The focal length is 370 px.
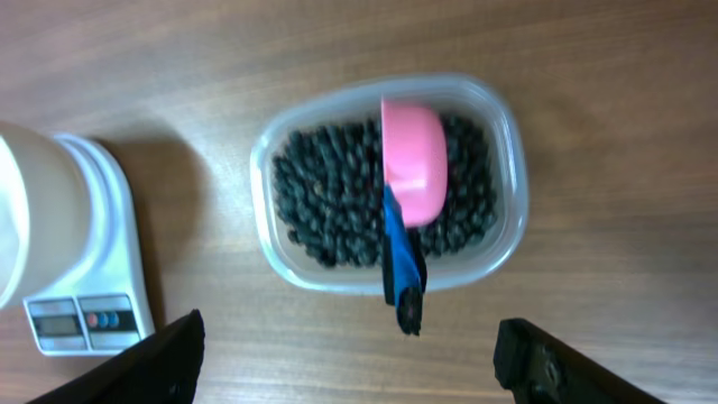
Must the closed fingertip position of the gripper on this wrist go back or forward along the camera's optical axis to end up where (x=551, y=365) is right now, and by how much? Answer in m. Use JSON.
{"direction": "back", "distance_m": 0.022}

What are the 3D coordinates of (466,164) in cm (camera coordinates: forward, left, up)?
(22.5, -6.9, 2.3)

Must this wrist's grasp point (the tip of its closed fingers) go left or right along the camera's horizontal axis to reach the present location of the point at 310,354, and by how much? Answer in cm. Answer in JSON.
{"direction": "left", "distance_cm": 3.8}

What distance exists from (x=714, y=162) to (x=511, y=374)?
23.6 centimetres

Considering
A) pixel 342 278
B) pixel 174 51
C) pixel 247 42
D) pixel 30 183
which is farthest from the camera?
pixel 174 51

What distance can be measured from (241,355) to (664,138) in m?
0.365

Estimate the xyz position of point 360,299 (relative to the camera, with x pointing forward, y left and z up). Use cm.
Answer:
(29.4, -0.4, -7.9)

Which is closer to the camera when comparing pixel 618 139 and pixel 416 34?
pixel 618 139

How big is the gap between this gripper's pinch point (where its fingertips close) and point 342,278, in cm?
13.1

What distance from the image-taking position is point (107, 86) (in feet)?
1.181

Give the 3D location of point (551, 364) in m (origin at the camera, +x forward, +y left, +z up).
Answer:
(0.073, -0.040, -0.033)

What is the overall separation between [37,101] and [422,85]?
426mm

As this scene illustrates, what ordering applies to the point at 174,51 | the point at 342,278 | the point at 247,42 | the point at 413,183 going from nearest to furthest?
the point at 413,183 → the point at 342,278 → the point at 247,42 → the point at 174,51

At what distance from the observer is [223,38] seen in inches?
12.56

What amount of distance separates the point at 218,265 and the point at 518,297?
0.253 metres

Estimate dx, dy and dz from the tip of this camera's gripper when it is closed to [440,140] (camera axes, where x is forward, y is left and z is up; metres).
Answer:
(0.098, -0.045, 0.067)

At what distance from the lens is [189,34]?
32.9cm

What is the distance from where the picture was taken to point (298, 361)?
12.34 inches

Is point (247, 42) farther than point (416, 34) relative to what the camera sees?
Yes

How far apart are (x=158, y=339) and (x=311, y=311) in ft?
0.790

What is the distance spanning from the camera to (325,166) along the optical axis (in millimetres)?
234

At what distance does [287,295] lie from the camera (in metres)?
0.313

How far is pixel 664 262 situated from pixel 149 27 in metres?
0.458

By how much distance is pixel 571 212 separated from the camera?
0.248 meters

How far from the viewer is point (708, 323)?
228mm

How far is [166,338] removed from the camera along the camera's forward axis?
0.252ft

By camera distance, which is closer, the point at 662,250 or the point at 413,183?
the point at 413,183
